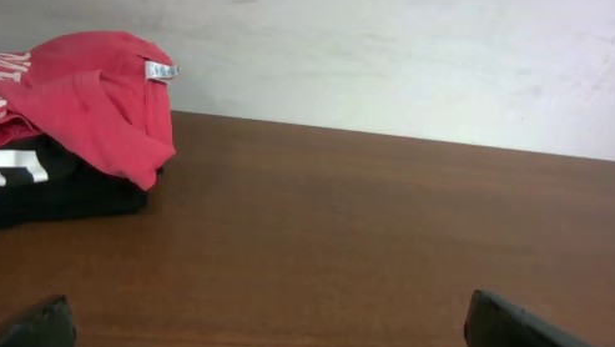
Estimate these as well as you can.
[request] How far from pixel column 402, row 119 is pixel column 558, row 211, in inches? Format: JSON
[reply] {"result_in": 9.6}
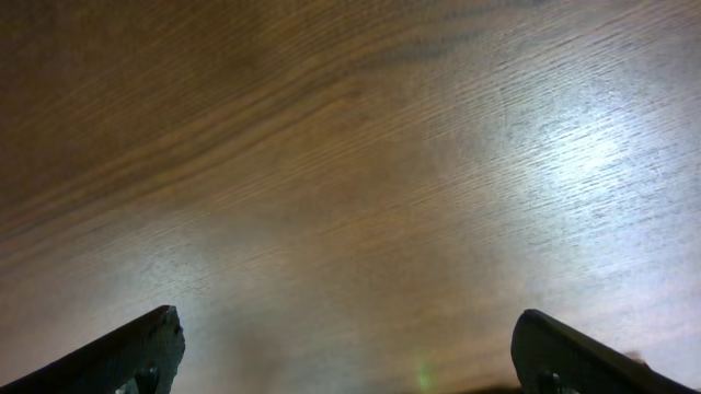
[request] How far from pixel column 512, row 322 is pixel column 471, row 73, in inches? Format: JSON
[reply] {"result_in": 8.0}
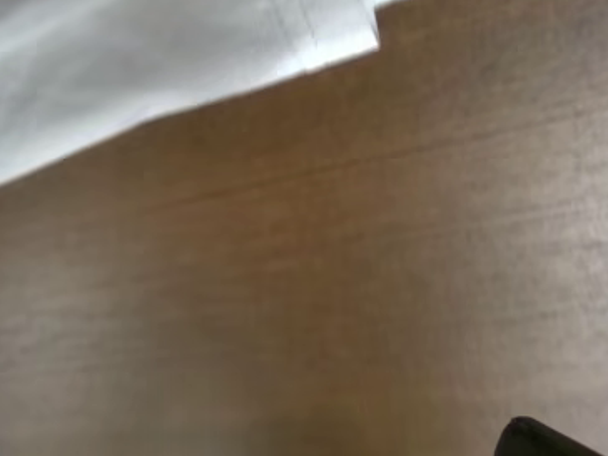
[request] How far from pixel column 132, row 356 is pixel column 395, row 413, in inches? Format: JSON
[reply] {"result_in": 4.4}
